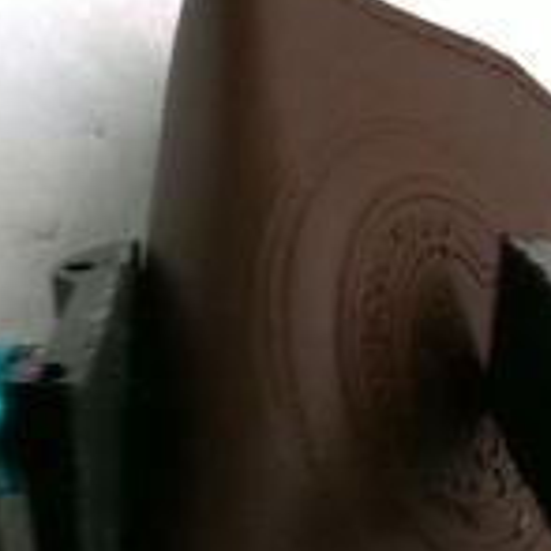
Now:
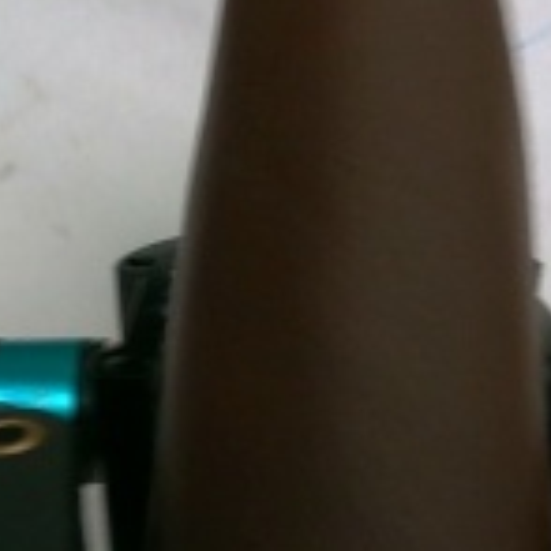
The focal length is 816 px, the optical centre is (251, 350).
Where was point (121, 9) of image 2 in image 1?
out of view
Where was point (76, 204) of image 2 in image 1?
out of view
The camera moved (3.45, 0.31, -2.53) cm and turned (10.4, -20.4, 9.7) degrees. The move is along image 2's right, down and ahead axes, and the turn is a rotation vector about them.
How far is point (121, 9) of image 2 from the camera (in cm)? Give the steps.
In image 1: out of view, so can't triangulate
Depth ≈ 18.5 cm
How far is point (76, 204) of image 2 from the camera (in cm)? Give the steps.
In image 1: out of view, so can't triangulate
Depth ≈ 15.9 cm
